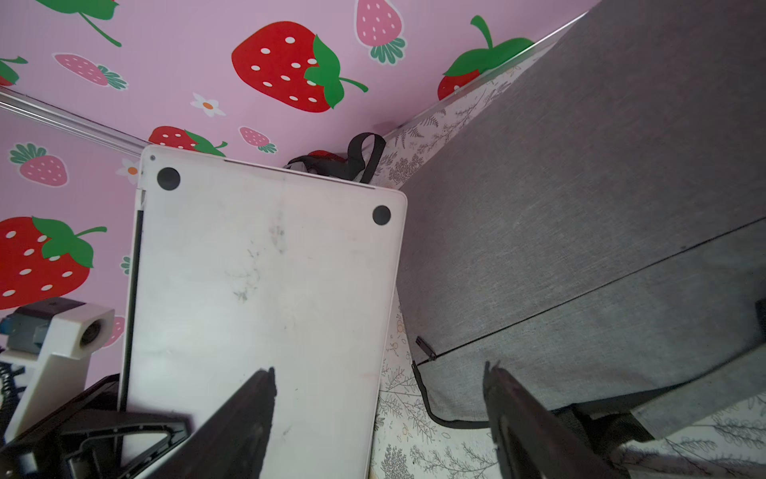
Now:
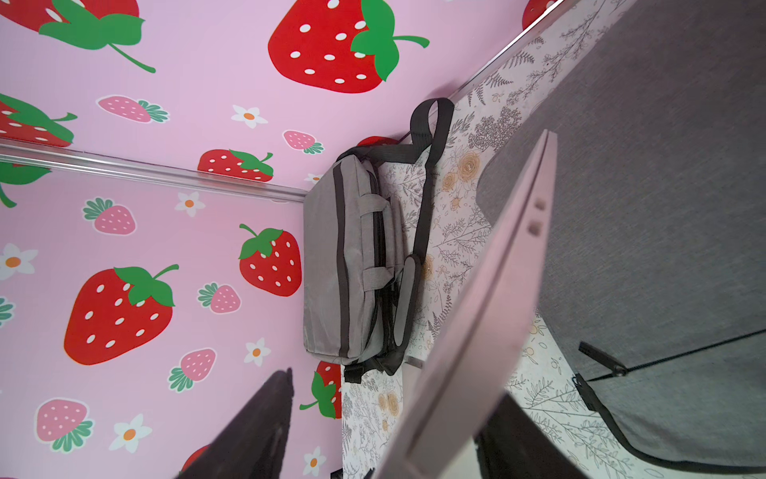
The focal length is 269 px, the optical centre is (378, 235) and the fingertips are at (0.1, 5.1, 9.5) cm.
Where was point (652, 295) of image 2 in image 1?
[456, 304]
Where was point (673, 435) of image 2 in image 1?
[452, 403]
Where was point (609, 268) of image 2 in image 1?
[439, 284]
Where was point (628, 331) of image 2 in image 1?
[441, 329]
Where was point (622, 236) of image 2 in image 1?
[450, 262]
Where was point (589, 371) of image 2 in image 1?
[418, 357]
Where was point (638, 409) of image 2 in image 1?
[438, 385]
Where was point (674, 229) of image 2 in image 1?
[473, 262]
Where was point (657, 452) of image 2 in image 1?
[442, 414]
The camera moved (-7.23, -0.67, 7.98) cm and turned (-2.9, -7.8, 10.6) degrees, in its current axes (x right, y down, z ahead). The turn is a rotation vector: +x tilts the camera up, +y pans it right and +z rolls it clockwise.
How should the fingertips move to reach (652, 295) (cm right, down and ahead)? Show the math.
Same point in image 1: (456, 304)
Lens distortion: small
With the camera's turn undone = (456, 304) rotated by (2.9, 7.8, -10.6) degrees = (507, 273)
Parallax in x = 507 − 652 = -145 px
Pixels from centre = 507 − 378 = 129 px
Depth = (focal length × move right − pixels from centre × move ahead) / parallax = (269 × (-7.23) − 129 × 7.98) / (-145) = (-1944.87 − 1029.42) / (-145) = -2974.29 / (-145) = 20.5 cm
Right of the camera ≈ 21.0 cm
Down from the camera ≈ 4.3 cm
Offset = (right, down, depth) − fingertips = (21.0, 4.3, 20.5) − (0.1, 5.1, 9.5) = (20.9, -0.8, 11.0) cm
Between the fingers? no
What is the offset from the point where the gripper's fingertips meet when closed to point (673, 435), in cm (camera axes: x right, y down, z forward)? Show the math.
Same point in image 1: (452, 403)
Lens distortion: small
With the camera's turn undone = (452, 403) rotated by (2.9, 7.8, -10.6) degrees = (520, 373)
Parallax in x = 520 − 673 = -153 px
Pixels from centre = 520 − 378 = 142 px
Depth = (focal length × move right − pixels from centre × move ahead) / parallax = (269 × (-7.23) − 142 × 7.98) / (-153) = (-1944.87 − 1133.16) / (-153) = -3078.03 / (-153) = 20.1 cm
Right of the camera ≈ 22.1 cm
Down from the camera ≈ 14.0 cm
Offset = (right, down, depth) − fingertips = (22.1, 14.0, 20.1) − (0.1, 5.1, 9.5) = (22.0, 8.9, 10.6) cm
Between the fingers? no
